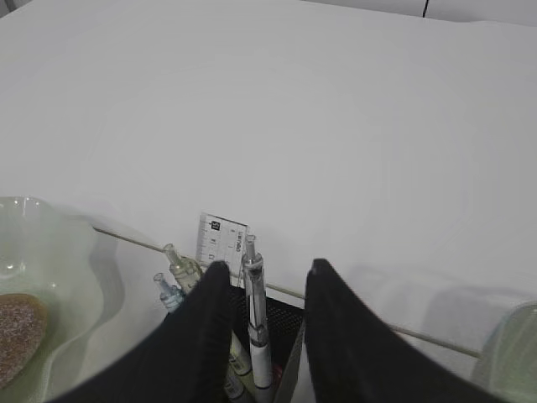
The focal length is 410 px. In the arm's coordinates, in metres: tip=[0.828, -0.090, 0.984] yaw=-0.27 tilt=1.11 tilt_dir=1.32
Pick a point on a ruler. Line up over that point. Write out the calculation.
Ruler: pixel (221, 235)
Where the gripper would land: (270, 397)
Gap right in the picture: about -0.026 m
Gap up in the picture: about 0.068 m
Picture right, in the arm's axes = (cos(yaw), sin(yaw)) = (cos(-0.27), sin(-0.27)) = (0.964, -0.267)
Picture up, in the arm's axes = (-sin(yaw), cos(yaw)) = (0.267, 0.964)
Move = gap right * picture right + gap up * picture up = -0.026 * (0.964, -0.267) + 0.068 * (0.267, 0.964) = (-0.007, 0.072) m
Goal = tip + move = (0.828, -0.090) + (-0.007, 0.072) = (0.821, -0.018) m
Length of the move = sqrt((-0.007)^2 + 0.072^2) = 0.072 m
Lined up before moving (within 0.02 m)? 0.072 >= 0.02, so no
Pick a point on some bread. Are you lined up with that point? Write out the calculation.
Bread: pixel (23, 314)
Where the gripper would land: (270, 397)
Gap right in the picture: about -0.176 m
Gap up in the picture: about 0.062 m
Picture right, in the arm's axes = (cos(yaw), sin(yaw)) = (cos(-0.27), sin(-0.27)) = (0.964, -0.267)
Picture up, in the arm's axes = (-sin(yaw), cos(yaw)) = (0.267, 0.964)
Move = gap right * picture right + gap up * picture up = -0.176 * (0.964, -0.267) + 0.062 * (0.267, 0.964) = (-0.153, 0.107) m
Goal = tip + move = (0.828, -0.090) + (-0.153, 0.107) = (0.675, 0.017) m
Length of the move = sqrt((-0.153)^2 + 0.107^2) = 0.187 m
Lined up (within 0.02 m)? 0.187 >= 0.02, so no
